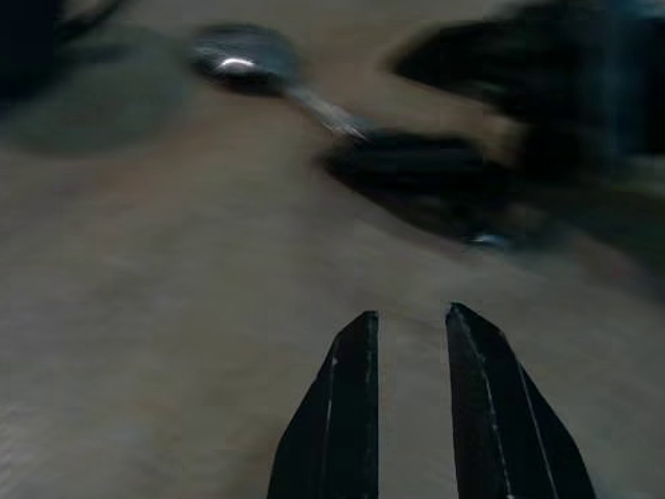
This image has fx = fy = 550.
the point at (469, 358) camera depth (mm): 85
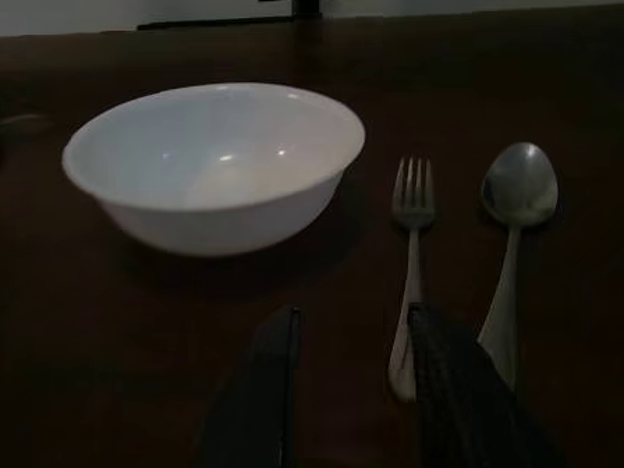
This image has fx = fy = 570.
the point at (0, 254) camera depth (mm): 282
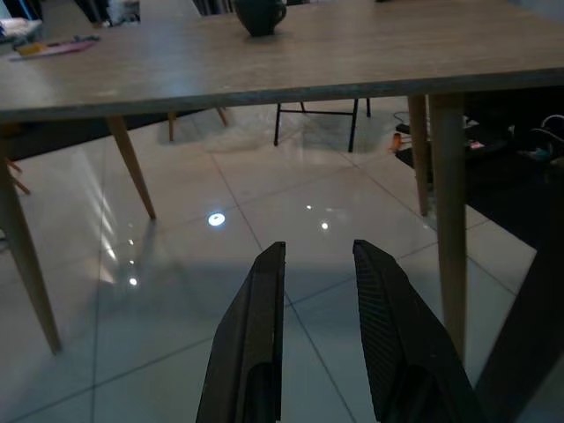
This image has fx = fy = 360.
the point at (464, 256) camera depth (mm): 586
